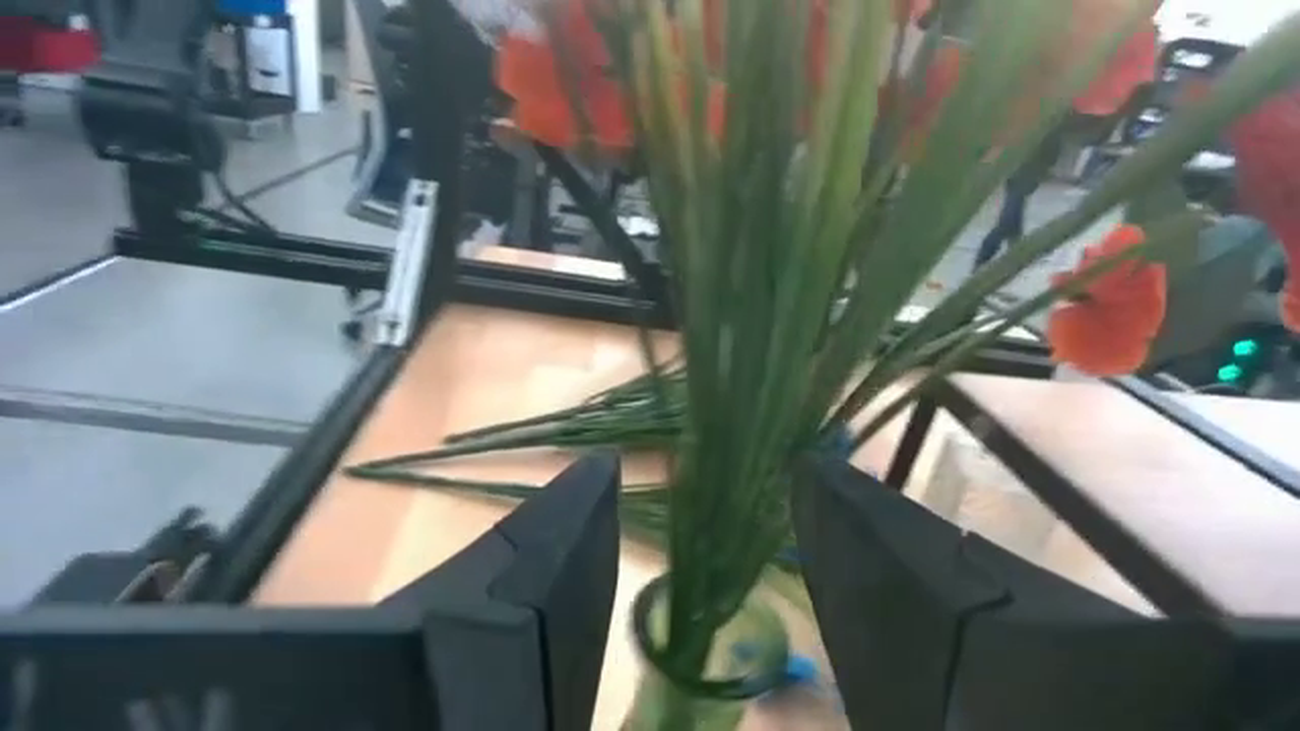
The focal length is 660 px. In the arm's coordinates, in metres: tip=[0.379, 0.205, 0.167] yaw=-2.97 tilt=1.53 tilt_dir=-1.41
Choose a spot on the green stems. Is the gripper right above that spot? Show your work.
Green stems: pixel (742, 305)
Spot straight below the gripper: (711, 474)
Gap right in the picture ≈ 0.000 m
Gap up in the picture ≈ 0.001 m
Picture right, in the arm's axes = (cos(yaw), sin(yaw)) = (cos(-2.97), sin(-2.97)) = (-0.985, -0.171)
Picture up, in the arm's axes = (-sin(yaw), cos(yaw)) = (0.171, -0.985)
Move = gap right × picture right + gap up × picture up = 0.000 × (-0.985, -0.171) + 0.001 × (0.171, -0.985) = (0.000, -0.001) m
Goal = tip + move = (0.379, 0.205) + (0.000, -0.001) = (0.379, 0.204) m
Distance to move = √(0.000² + (-0.001)²) = 0.001 m
Lined up (within 0.02 m)? 0.001 < 0.02, so yes
